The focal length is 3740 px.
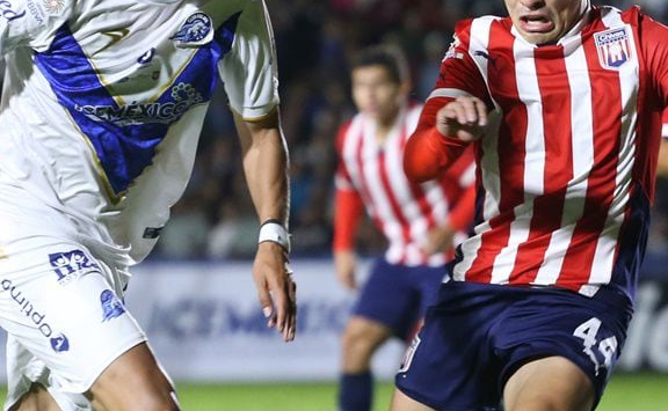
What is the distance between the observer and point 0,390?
102 ft

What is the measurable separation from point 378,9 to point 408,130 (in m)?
19.6

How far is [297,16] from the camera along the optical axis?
39548 millimetres

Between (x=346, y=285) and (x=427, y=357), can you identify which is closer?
(x=427, y=357)

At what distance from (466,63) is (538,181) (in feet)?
1.31

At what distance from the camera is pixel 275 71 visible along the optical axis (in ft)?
36.4

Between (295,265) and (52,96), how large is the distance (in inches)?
826

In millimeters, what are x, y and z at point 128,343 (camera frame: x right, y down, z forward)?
(-532, 357, 9659)

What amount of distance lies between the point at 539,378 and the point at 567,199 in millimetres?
739

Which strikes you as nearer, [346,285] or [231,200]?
[346,285]

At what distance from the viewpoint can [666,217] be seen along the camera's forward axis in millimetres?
34515

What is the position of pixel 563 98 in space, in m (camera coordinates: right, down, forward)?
(0.63, -0.29, 10.34)

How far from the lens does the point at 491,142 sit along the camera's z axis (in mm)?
10528

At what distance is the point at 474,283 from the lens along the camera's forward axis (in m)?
10.5

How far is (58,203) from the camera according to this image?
33.8 ft

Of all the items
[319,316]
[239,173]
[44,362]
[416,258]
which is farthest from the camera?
[239,173]

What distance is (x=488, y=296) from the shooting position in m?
10.4

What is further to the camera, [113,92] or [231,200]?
[231,200]

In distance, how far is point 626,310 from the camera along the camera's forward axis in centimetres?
1040

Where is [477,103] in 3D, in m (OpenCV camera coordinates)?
(0.37, -0.26, 9.67)

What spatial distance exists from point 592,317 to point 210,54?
131 cm

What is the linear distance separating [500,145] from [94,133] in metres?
1.14

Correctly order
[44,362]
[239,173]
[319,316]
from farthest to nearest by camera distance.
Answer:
[239,173], [319,316], [44,362]
